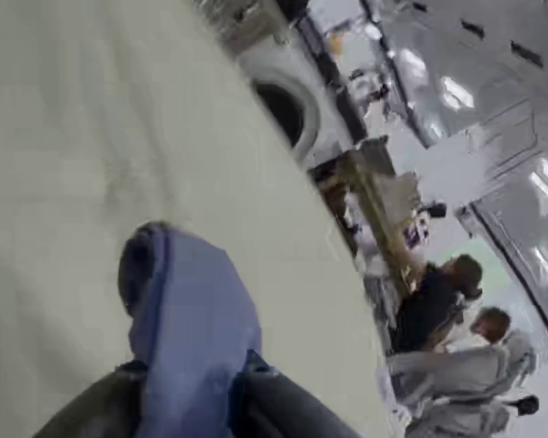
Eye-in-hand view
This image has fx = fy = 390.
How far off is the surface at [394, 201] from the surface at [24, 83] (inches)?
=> 73.0
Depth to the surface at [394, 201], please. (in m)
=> 1.882
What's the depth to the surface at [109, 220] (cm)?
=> 21.5
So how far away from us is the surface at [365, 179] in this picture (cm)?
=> 171.2
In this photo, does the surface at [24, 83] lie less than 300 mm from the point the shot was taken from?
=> Yep
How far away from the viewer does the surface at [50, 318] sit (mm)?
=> 149
